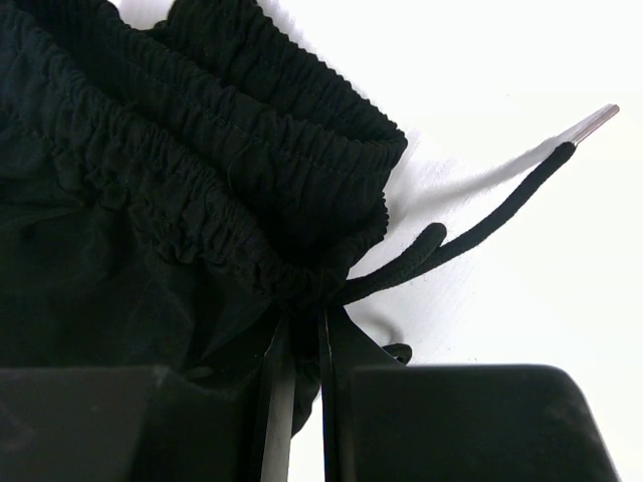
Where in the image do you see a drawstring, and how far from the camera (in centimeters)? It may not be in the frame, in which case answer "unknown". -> (x=492, y=221), 15 centimetres
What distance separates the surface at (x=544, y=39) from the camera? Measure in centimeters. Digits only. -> 13
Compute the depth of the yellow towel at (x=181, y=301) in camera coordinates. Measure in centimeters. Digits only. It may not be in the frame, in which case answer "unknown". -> unknown
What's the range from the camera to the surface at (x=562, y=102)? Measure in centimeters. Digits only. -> 14
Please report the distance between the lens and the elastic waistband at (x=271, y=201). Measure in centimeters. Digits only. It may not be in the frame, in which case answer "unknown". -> 15
